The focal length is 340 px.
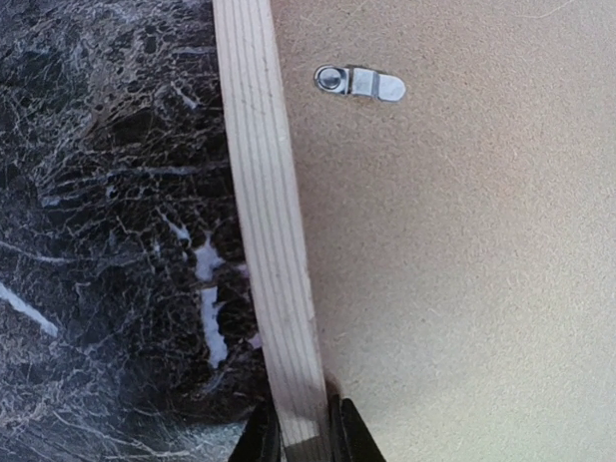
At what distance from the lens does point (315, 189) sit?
95mm

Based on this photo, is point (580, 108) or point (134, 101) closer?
point (134, 101)

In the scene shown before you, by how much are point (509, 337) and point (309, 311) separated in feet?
0.282

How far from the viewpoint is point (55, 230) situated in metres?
0.083

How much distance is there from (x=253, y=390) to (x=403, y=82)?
11.0cm

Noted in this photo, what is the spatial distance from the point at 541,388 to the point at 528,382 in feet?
0.044

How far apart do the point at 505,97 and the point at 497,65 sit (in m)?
0.013

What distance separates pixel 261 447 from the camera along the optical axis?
6.6 centimetres

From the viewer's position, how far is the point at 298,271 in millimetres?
93

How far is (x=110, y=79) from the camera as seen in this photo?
8.3 centimetres

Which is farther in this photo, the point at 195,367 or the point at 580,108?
the point at 580,108

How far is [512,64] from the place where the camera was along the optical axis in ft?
0.362

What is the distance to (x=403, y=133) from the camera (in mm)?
100

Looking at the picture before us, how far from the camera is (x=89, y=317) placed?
8.8cm

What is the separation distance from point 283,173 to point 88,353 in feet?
0.273

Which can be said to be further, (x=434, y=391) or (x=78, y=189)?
(x=434, y=391)

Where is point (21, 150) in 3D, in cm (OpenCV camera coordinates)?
(-8.9, -2.5, 7.8)

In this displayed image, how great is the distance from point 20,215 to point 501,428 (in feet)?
0.680

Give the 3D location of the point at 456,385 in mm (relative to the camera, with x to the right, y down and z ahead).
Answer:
(57, 58, 113)

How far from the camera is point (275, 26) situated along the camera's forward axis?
3.50 inches

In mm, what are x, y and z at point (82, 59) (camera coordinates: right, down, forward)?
(-69, -53, 80)
